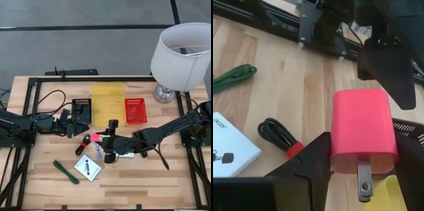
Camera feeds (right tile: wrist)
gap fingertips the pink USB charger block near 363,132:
2 cm
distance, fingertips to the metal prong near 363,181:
3 cm
